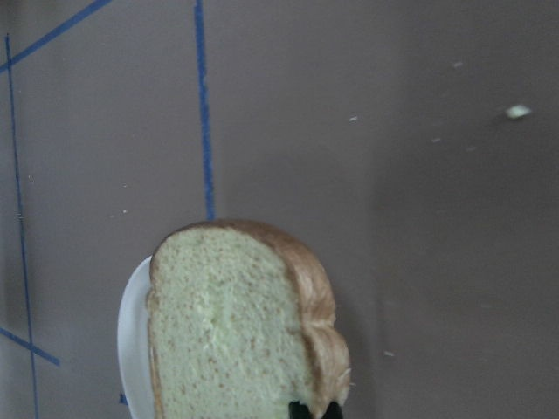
Query: What depth would a depth sensor at the camera report for the point at <340, 204>? No need to be exact.
Result: 0.24 metres
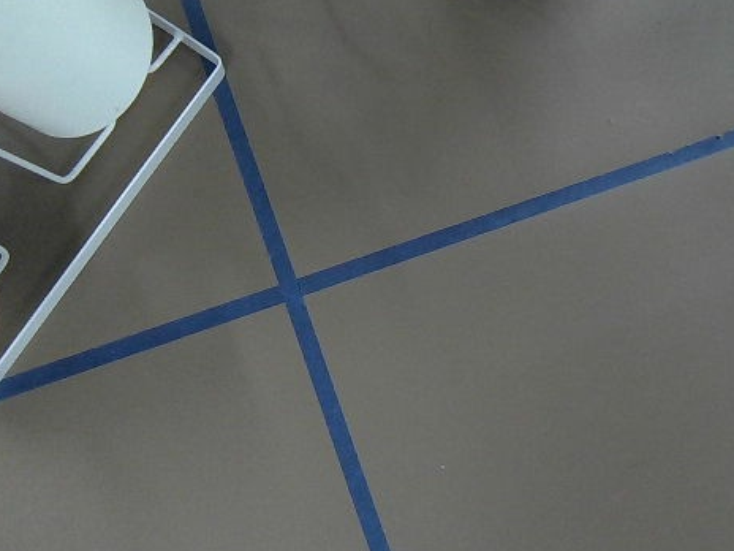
Query: What depth would a depth sensor at the camera report for the point at <130, 119>? No need to be exact.
Result: 0.41 metres
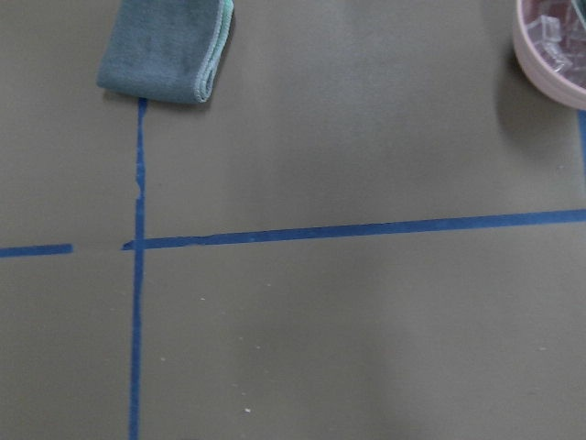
Query: What depth would a depth sensor at the camera report for the point at <509, 257>? No need to be exact.
Result: 0.35 metres
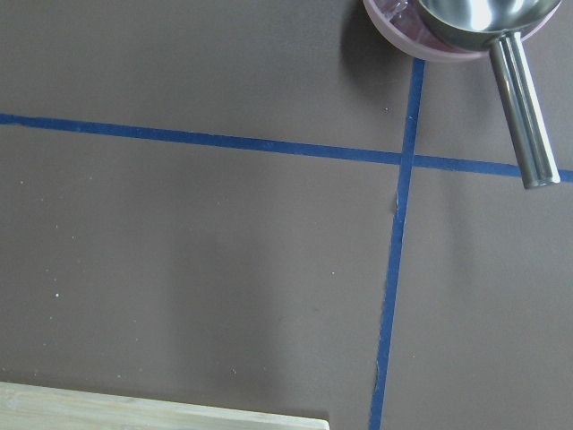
Query: What depth would a depth sensor at the camera report for the point at <311, 66>? No need to be exact.
Result: 0.36 metres
